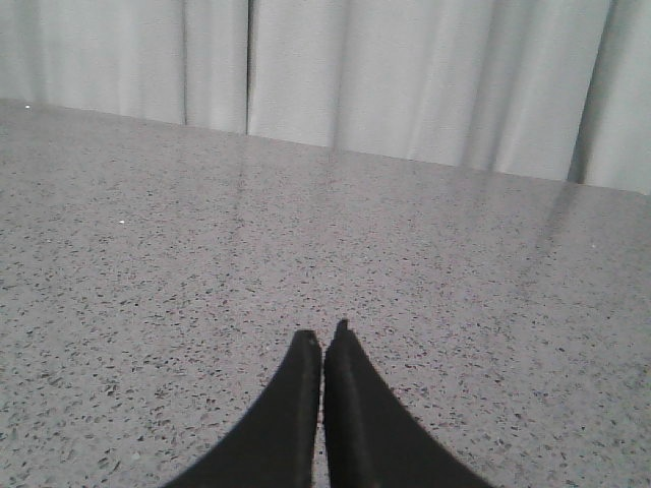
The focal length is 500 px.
What's the camera's distance to the point at (426, 23) (mm)? Answer in a sentence.
The point at (426, 23) has a depth from the camera of 531 mm.
Distance, the point at (570, 105) to the point at (560, 82) (mm)? Answer in a sentence.
Between the point at (570, 105) and the point at (560, 82), the distance is 32 mm.
For the point at (328, 313) and the point at (578, 263), which is farther from the camera? Answer in a sentence.
Between the point at (578, 263) and the point at (328, 313), the one that lies farther from the camera is the point at (578, 263).
I want to know how far the point at (560, 82) is from the camera. (in mm) Answer in a sentence.
The range from the camera to the point at (560, 82) is 559 mm.
Tell me how far into the scene the point at (504, 429) sits, measured from the camera. (in mm) Answer in a sentence.
Looking through the camera, the point at (504, 429) is about 223 mm away.
distance camera the point at (570, 105)
(in mm) Answer in a sentence.
Seen from the camera, the point at (570, 105) lies at a depth of 575 mm.
Is the point at (454, 102) more than 1000 mm from where the picture was taken? Yes or no?
No
